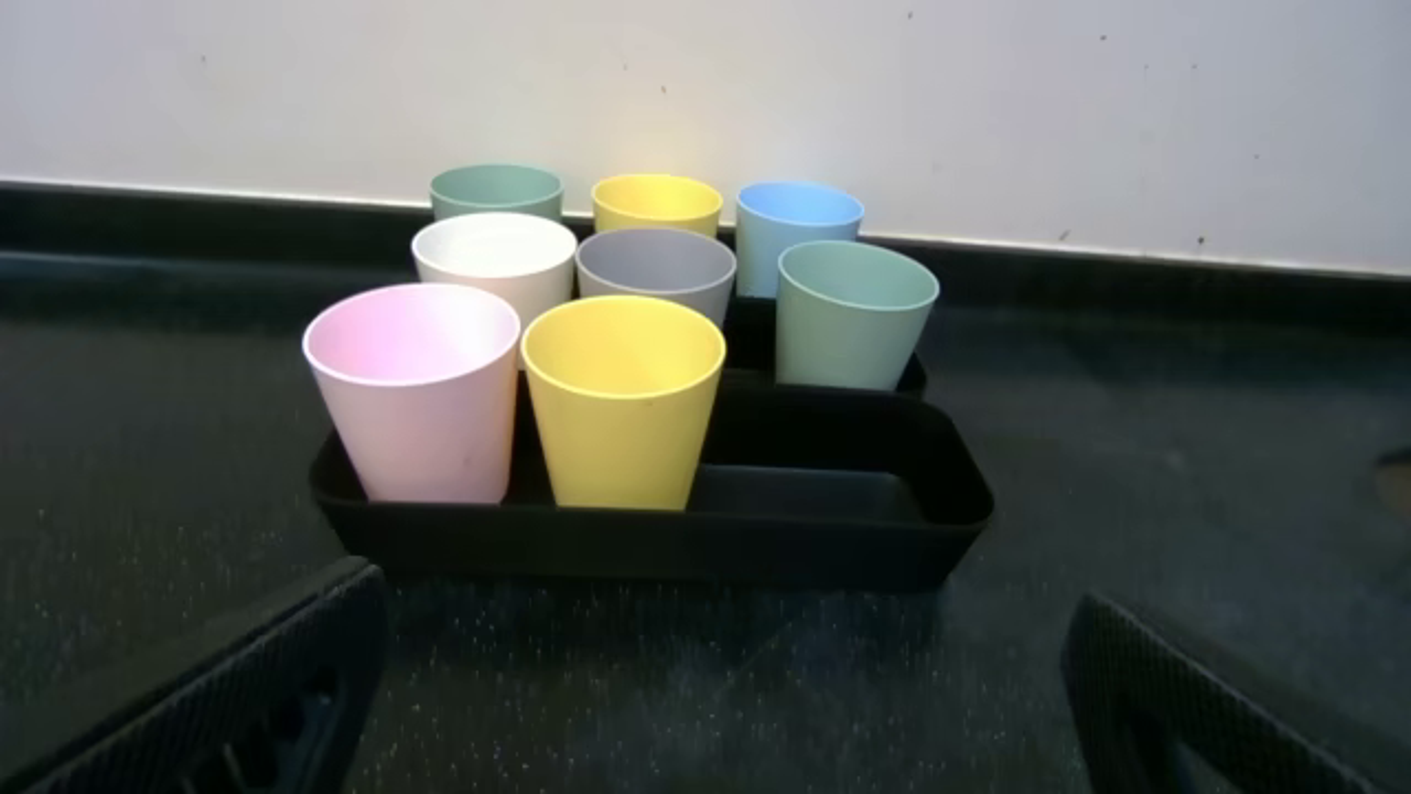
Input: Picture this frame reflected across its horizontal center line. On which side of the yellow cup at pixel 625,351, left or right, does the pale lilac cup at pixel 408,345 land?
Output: left
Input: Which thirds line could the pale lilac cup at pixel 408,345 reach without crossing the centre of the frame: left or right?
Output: left
